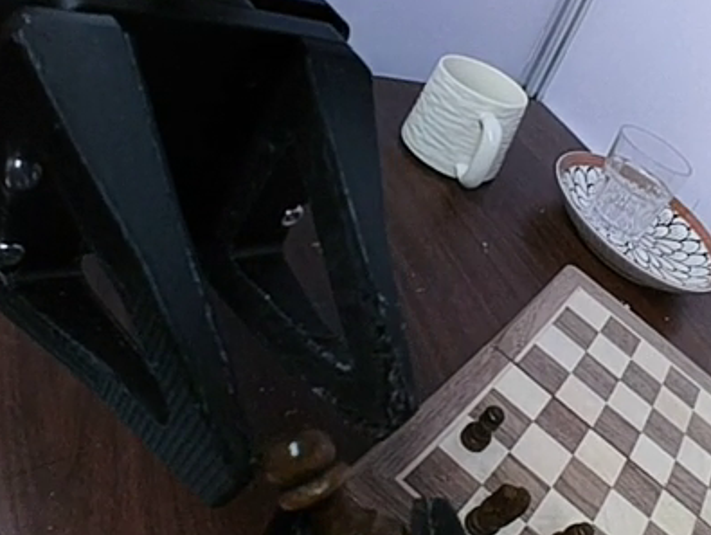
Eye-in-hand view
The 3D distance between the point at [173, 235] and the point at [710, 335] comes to 0.56 m.
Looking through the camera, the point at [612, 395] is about 0.37 m away.
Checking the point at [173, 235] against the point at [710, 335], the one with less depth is the point at [173, 235].
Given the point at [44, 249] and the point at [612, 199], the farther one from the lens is the point at [612, 199].
